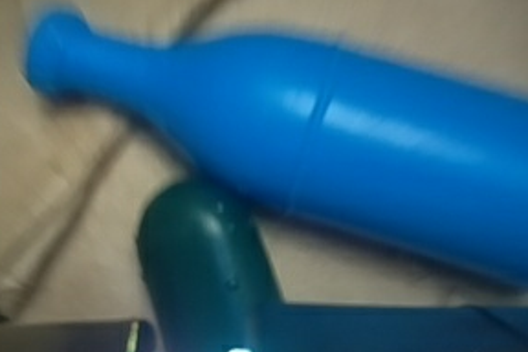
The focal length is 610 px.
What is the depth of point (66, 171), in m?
0.125
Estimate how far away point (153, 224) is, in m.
0.113
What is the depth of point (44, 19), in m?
0.114
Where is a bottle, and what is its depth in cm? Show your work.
Position in the image: (494, 184)
Edge pixels: (312, 218), (359, 53)
Apparent size = √((359 - 312)² + (218 - 53)²) = 172 px
Real size ≈ 3.0 cm
Depth = focal length · real size / apparent size = 610 · 3.0 / 172 = 10.6 cm
